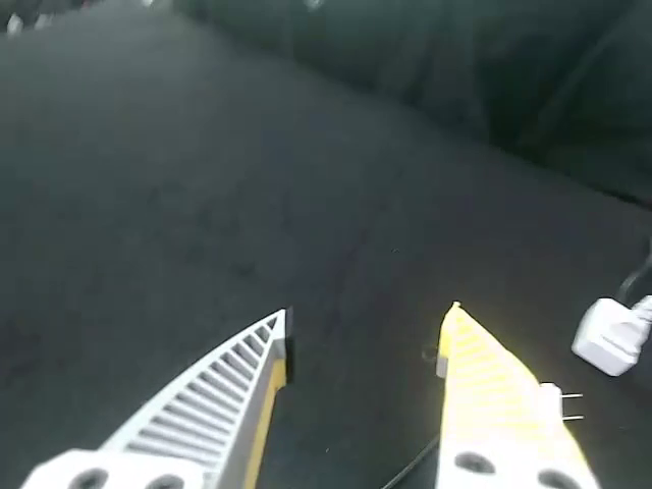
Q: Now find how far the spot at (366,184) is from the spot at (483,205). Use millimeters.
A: 95
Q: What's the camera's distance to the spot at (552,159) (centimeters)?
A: 42.3
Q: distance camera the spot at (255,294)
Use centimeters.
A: 27.3
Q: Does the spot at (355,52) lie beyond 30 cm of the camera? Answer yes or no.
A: Yes
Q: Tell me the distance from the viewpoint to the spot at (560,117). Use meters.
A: 0.467
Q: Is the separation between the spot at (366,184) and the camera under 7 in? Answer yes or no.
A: No
